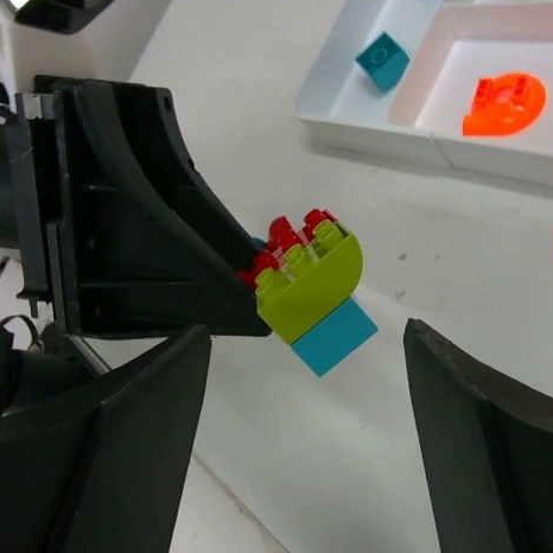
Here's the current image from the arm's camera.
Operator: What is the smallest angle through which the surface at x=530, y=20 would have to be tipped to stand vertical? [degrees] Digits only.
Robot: 7
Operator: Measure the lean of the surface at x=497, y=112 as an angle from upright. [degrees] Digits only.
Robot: 57
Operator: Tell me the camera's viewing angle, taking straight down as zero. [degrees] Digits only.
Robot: 44
